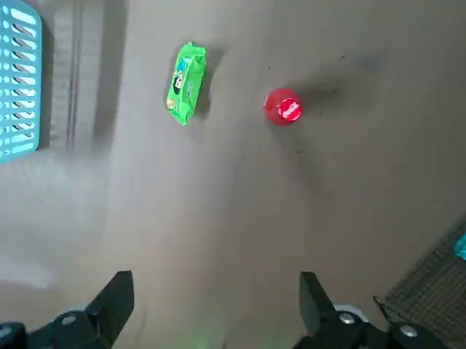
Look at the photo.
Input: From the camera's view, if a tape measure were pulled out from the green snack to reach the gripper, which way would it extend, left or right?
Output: Right.
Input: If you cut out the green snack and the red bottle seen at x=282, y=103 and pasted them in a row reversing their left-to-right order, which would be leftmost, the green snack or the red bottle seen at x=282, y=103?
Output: The red bottle.
